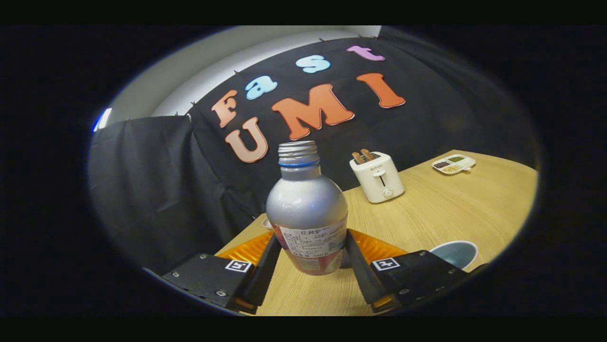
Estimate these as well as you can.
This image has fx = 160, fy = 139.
Give the depth of point (282, 78) relative to the camera.
(A) 74.9 cm
(B) 45.6 cm
=> (A)
Give the depth of point (420, 147) relative to the camera.
(A) 95.5 cm
(B) 147.8 cm
(C) 61.7 cm
(D) 39.8 cm
=> (C)
Give the depth of point (293, 233) relative to the camera.
(A) 5.4 cm
(B) 10.9 cm
=> (B)
Give the depth of point (358, 101) relative to the camera.
(A) 140.9 cm
(B) 31.1 cm
(C) 66.2 cm
(D) 300.0 cm
=> (C)
Give the depth of point (420, 193) relative to the camera.
(A) 22.2 cm
(B) 97.8 cm
(C) 59.6 cm
(D) 36.4 cm
=> (D)
Give the depth of point (192, 242) relative to the camera.
(A) 44.8 cm
(B) 137.3 cm
(C) 78.4 cm
(D) 240.1 cm
=> (C)
Distance of point (420, 147) relative to point (192, 242)?
(A) 606.0 cm
(B) 79.8 cm
(C) 156.8 cm
(D) 308.3 cm
=> (C)
